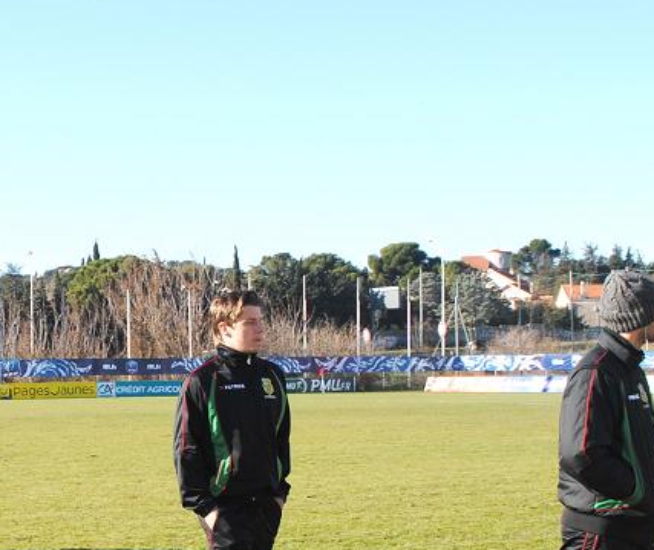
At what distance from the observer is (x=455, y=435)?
26.3 meters

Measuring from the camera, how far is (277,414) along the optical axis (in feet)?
19.6

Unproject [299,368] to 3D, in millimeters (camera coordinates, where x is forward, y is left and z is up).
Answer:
(64569, 1490, -5047)

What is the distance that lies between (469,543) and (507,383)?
50.9 metres

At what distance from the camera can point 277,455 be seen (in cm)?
593

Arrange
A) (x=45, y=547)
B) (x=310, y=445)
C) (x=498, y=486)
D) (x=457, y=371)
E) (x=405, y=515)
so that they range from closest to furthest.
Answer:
(x=45, y=547) → (x=405, y=515) → (x=498, y=486) → (x=310, y=445) → (x=457, y=371)

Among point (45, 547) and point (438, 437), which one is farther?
point (438, 437)

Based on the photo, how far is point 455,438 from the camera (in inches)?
997

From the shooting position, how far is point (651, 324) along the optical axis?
5258 mm

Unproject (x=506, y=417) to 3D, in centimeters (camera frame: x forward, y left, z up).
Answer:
(3419, -505, -404)

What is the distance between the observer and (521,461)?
777 inches

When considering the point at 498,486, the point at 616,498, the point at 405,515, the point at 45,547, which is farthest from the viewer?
the point at 498,486

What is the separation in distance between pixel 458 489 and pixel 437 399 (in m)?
36.0

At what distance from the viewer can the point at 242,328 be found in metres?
5.88

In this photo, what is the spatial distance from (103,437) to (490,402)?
23.6 metres

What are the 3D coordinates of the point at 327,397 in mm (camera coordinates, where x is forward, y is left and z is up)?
(55605, 4, -5695)

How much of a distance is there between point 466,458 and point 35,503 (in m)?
8.40

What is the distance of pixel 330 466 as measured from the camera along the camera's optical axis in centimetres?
1910

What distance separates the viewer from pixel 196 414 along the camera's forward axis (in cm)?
580

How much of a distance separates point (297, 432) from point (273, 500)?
21.9 m

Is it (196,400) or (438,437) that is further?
(438,437)

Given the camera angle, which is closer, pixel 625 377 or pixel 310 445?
pixel 625 377

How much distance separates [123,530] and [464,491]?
521 centimetres
